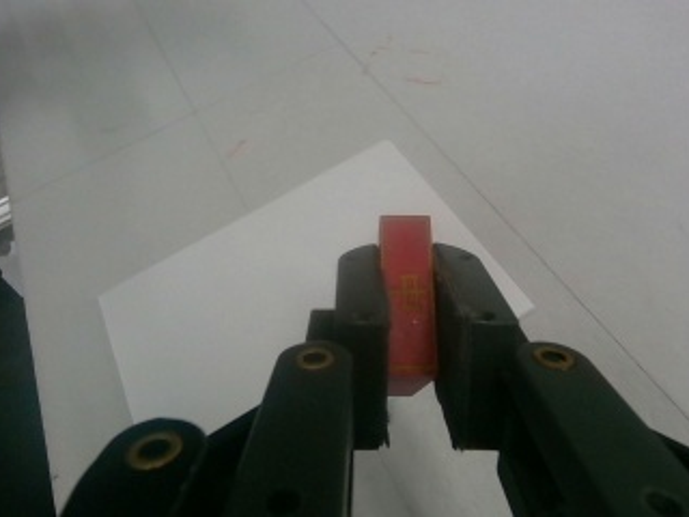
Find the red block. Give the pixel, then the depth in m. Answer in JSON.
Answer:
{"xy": [408, 309], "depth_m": 0.092}

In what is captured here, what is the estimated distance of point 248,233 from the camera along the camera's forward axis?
0.695ft

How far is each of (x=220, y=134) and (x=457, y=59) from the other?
0.131 m

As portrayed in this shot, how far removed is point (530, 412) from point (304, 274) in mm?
140

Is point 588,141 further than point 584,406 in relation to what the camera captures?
Yes

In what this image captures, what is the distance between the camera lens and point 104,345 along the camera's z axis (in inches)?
7.74

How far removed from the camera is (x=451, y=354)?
0.081 metres

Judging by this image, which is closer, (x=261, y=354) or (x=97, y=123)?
(x=261, y=354)

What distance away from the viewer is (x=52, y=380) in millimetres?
193

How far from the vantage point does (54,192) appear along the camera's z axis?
0.808 feet

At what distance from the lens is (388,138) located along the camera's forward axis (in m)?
0.226

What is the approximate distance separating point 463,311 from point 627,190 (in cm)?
15.3

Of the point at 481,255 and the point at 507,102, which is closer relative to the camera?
the point at 481,255

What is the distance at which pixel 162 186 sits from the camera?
9.28 inches

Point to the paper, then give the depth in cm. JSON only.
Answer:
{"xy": [231, 313], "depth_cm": 19.3}

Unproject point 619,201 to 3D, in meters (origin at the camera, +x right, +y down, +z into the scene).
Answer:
(0.113, -0.023, 0.187)

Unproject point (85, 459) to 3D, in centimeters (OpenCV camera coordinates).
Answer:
(-9.5, 7.4, 17.4)

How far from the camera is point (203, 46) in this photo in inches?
11.32
